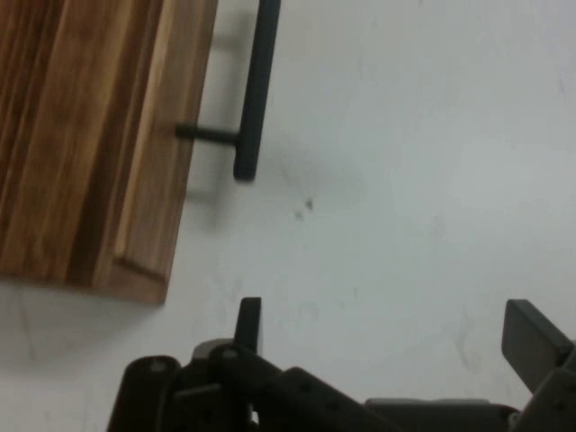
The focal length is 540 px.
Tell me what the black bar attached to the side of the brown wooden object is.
It is a handle.
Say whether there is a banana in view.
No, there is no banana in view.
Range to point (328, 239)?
15.7 inches
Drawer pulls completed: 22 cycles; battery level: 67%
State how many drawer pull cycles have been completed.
22 cycles
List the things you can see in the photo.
A brown wooden object with a black bar handle, a whitish surface with small dark marks, and black gripper parts.
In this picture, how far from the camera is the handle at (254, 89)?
13.1 inches
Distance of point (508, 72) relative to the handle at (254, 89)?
8.6 inches
